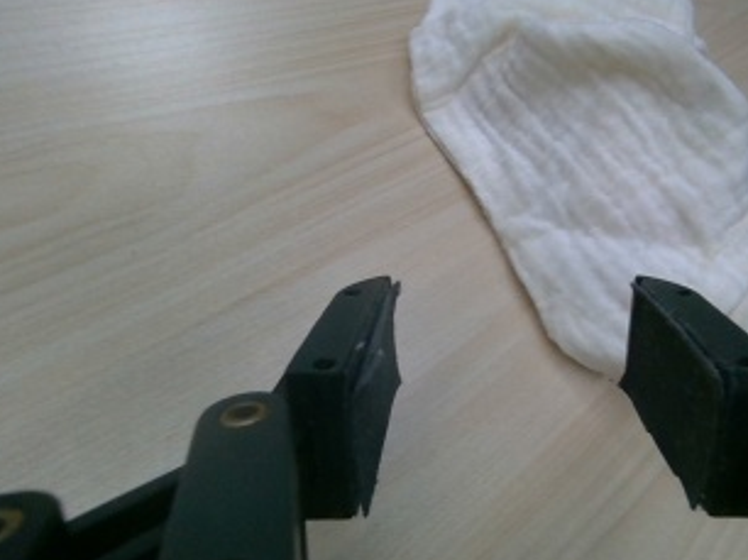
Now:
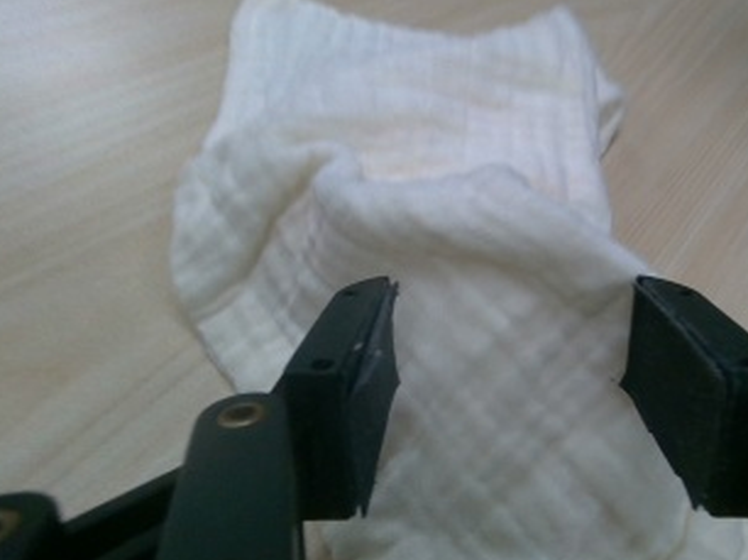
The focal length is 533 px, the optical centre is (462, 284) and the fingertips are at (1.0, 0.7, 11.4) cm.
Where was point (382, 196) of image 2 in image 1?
[568, 27]
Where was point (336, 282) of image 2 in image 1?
[525, 90]
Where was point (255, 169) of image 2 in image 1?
[480, 19]
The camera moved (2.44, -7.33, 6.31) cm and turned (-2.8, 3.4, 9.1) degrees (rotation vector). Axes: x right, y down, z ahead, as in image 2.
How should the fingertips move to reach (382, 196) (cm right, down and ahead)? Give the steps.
Same point in image 1: (568, 27)
Lens distortion: small
Corrected for the turn = (568, 27) rotated by (2.8, -3.4, -9.1) degrees = (493, -15)
Disparity in y = -15 - 196 = -211 px
Pixels from centre = -15 - 284 = -299 px
Depth = (focal length * move down - pixels from centre * move ahead) / disparity = (533 * (-7.33) - (-299) * 6.31) / (-211) = (-3906.89 - (-1886.69)) / (-211) = -2020.2 / (-211) = 9.6 cm
Right of the camera = (x - centre x) * depth / focal length = (382 - 462) * 9.6 / 533 = -1.4 cm
Down from the camera = (y - centre y) * depth / focal length = (196 - 284) * 9.6 / 533 = -1.6 cm
From the fingertips = (right, down, depth) - fingertips = (-1.4, -1.6, 9.6) - (1.0, 0.7, 11.4) = (-2.4, -2.3, -1.8) cm
Between the fingers? no
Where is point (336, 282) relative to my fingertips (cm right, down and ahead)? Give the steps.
Same point in image 1: (525, 90)
Lens distortion: small
Corrected for the turn = (525, 90) rotated by (2.8, -3.4, -9.1) degrees = (460, 56)
Disparity in y = 56 - 282 = -226 px
Pixels from centre = 56 - 284 = -228 px
Depth = (focal length * move down - pixels from centre * move ahead) / disparity = (533 * (-7.33) - (-228) * 6.31) / (-226) = (-3906.89 - (-1438.68)) / (-226) = -2468.21 / (-226) = 10.9 cm
Right of the camera = (x - centre x) * depth / focal length = (336 - 462) * 10.9 / 533 = -2.6 cm
Down from the camera = (y - centre y) * depth / focal length = (282 - 284) * 10.9 / 533 = 0.0 cm
From the fingertips = (right, down, depth) - fingertips = (-2.6, 0.0, 10.9) - (1.0, 0.7, 11.4) = (-3.6, -0.7, -0.5) cm
Between the fingers? maybe
